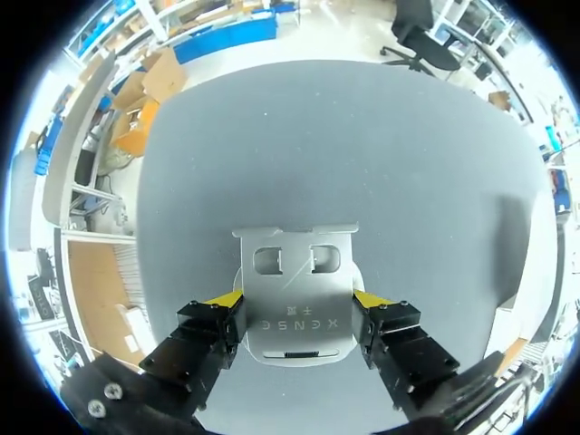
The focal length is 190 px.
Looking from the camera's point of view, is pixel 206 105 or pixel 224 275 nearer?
pixel 224 275

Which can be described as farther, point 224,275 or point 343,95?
point 343,95

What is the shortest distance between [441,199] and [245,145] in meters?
0.237

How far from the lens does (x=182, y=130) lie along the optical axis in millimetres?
198

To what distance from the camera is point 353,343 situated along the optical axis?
9.8cm

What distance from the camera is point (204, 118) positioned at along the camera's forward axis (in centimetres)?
19.8

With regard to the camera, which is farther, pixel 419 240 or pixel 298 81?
pixel 298 81

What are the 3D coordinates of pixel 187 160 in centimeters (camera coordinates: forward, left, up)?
(19.2, 13.4, 7.6)

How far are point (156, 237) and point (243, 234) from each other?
0.159 meters

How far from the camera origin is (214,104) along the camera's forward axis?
200 millimetres

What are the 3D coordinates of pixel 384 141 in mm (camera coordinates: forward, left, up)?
(189, -99, 95)

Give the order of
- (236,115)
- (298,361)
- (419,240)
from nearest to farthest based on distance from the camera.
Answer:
(298,361)
(419,240)
(236,115)

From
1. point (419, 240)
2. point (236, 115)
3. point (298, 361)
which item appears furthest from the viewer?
point (236, 115)

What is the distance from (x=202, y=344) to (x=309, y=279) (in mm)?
64

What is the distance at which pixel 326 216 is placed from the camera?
0.181 m

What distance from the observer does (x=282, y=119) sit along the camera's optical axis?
7.64 inches

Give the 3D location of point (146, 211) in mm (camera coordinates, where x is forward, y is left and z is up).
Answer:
(187, 194, 16)

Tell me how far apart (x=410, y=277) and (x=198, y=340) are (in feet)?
0.639

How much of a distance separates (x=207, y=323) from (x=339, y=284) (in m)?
0.071

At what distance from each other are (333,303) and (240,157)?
6.63 inches

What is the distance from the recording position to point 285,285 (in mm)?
101

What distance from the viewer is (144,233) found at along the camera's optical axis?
0.184 meters

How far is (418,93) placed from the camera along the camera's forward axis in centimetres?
19.8
